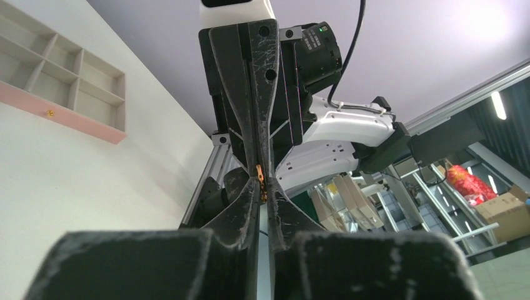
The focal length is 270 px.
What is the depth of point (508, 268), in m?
2.693
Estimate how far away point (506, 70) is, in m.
0.714
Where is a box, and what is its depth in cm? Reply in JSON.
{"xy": [503, 209], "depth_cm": 290.2}
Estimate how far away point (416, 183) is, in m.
4.090
